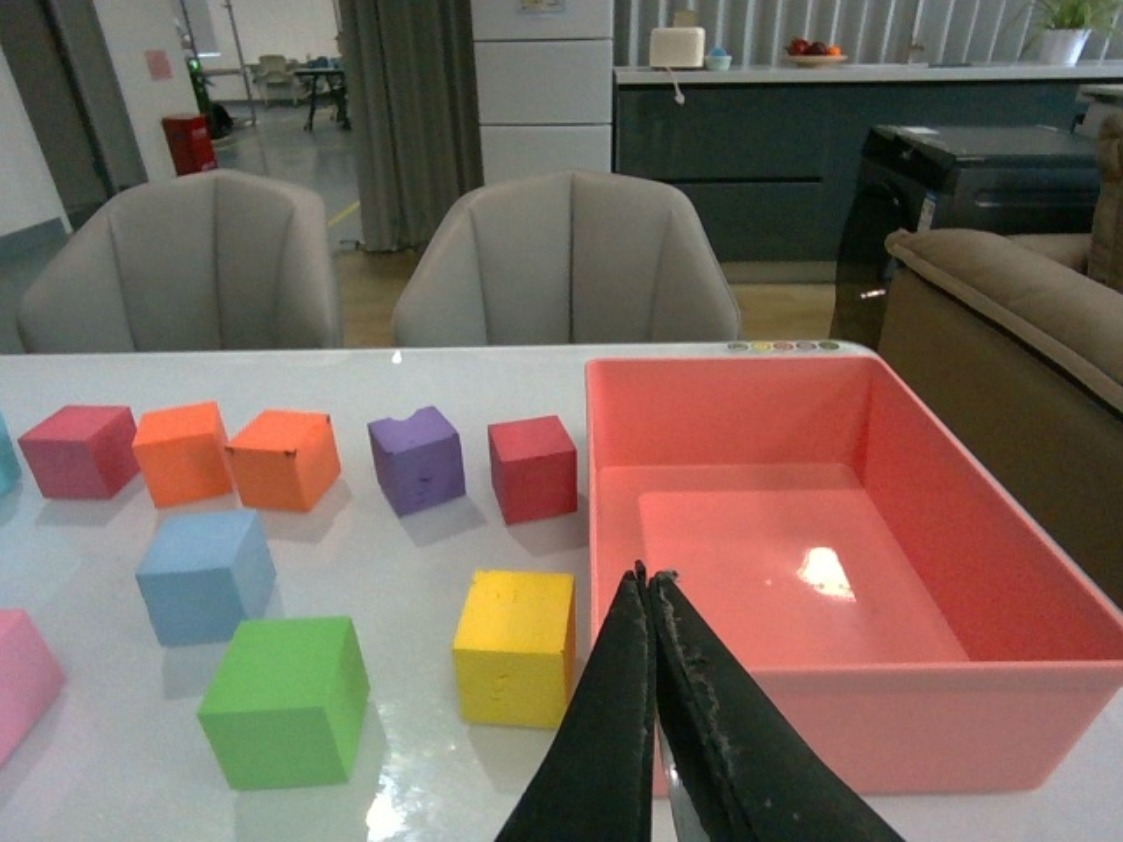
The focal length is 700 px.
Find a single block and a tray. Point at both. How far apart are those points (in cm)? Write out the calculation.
Single block: at (515, 644), depth ~ 36.8 cm
Tray: at (878, 720), depth ~ 31.7 cm
Offset in the image plane ~ 17.1 cm
Depth offset = 36.8 - 31.7 = 5.1 cm
Straight-line distance = sqrt(offset in the image plane**2 + depth offset**2) = sqrt(17.1**2 + 5.1**2) = 17.8 cm
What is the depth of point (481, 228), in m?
1.003
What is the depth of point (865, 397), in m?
0.581
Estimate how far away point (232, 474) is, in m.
0.567
